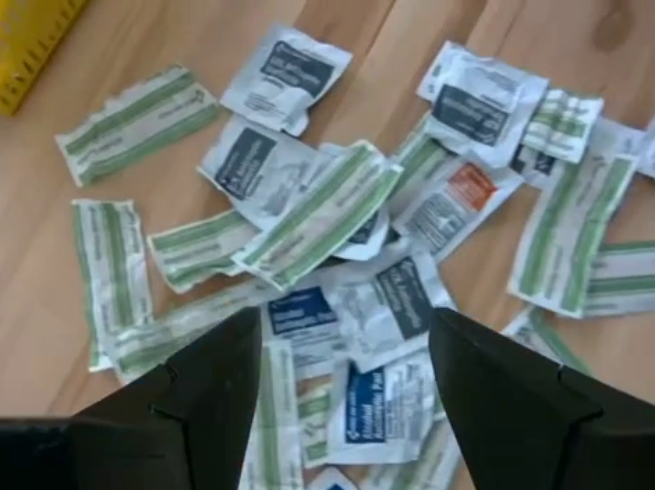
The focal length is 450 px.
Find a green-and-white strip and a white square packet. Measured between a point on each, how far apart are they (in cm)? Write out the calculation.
Green-and-white strip: pixel (163, 109), depth ≈ 23.7 cm
White square packet: pixel (293, 68), depth ≈ 23.8 cm
Gap in the image plane ≈ 7.2 cm
Depth gap = 23.8 - 23.7 = 0.1 cm
Total distance = sqrt(gap in the image plane^2 + depth gap^2) = sqrt(7.2^2 + 0.1^2) = 7.2 cm
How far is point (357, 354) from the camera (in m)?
0.214
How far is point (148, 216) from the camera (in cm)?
23.3
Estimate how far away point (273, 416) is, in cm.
21.3
